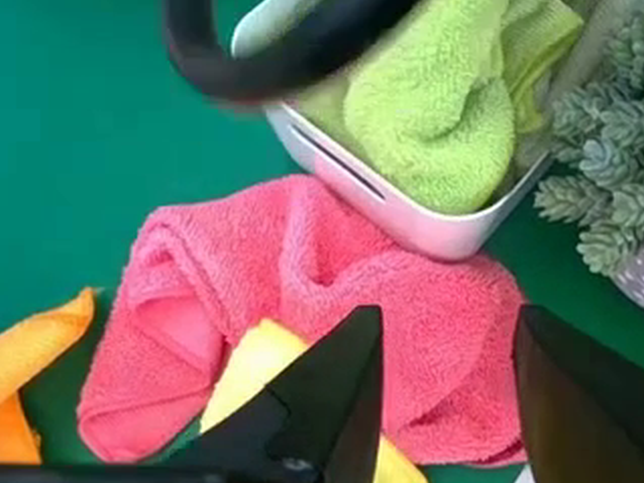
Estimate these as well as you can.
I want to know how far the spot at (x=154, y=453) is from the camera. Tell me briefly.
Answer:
The camera depth at the spot at (x=154, y=453) is 30.9 centimeters.
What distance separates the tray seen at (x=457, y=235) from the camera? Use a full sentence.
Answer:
The estimated depth of the tray seen at (x=457, y=235) from the camera is 26.4 centimeters.
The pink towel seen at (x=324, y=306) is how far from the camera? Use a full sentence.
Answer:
The pink towel seen at (x=324, y=306) is at a depth of 27.0 centimeters.
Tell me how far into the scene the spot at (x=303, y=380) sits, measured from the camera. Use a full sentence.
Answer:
As far as I can tell, the spot at (x=303, y=380) is 7.7 centimeters from the camera.
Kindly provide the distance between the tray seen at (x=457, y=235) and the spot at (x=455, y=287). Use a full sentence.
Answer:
The vector from the tray seen at (x=457, y=235) to the spot at (x=455, y=287) has a length of 3.5 centimeters.
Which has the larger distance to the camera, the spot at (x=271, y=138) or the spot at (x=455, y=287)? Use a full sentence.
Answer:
Of the spot at (x=271, y=138) and the spot at (x=455, y=287), the camera is farther from the spot at (x=271, y=138).
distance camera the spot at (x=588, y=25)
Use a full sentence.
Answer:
Relative to the camera, the spot at (x=588, y=25) sits at a depth of 26.1 centimeters.
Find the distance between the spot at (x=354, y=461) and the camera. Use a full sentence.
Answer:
The distance between the lens and the spot at (x=354, y=461) is 7.5 centimeters.
